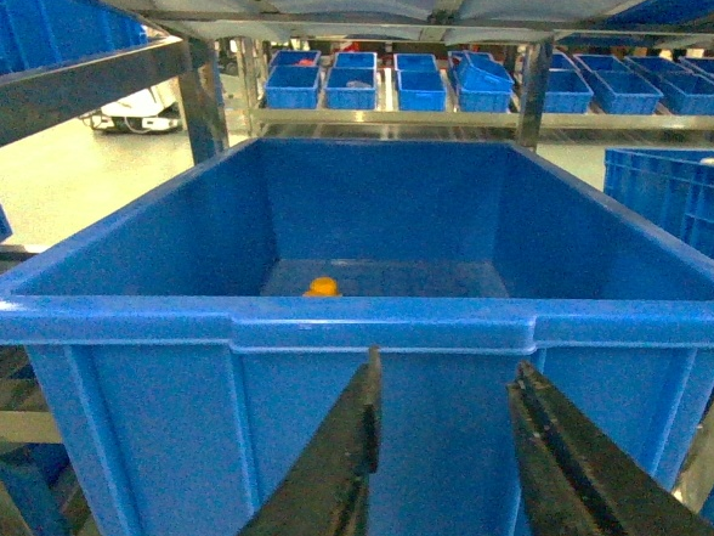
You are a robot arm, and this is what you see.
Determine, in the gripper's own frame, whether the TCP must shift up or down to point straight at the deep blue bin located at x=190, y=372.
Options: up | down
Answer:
down
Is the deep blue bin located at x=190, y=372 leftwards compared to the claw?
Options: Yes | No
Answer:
Yes
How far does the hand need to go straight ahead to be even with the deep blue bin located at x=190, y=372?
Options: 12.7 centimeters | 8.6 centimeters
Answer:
8.6 centimeters
